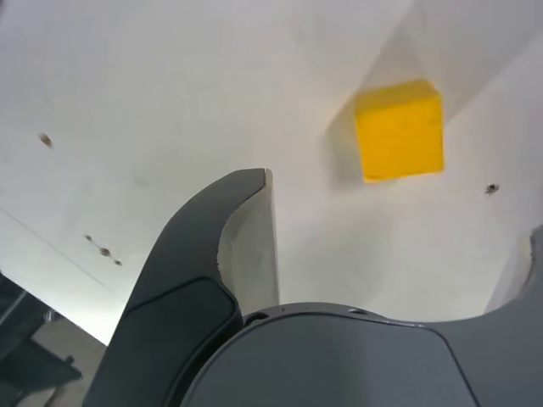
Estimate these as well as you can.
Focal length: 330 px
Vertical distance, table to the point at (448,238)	0.000 m
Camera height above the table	0.205 m
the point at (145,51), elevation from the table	0.000 m
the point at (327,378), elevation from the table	0.176 m
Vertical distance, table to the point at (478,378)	0.172 m
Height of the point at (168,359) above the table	0.175 m
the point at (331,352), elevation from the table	0.172 m
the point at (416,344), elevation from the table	0.168 m
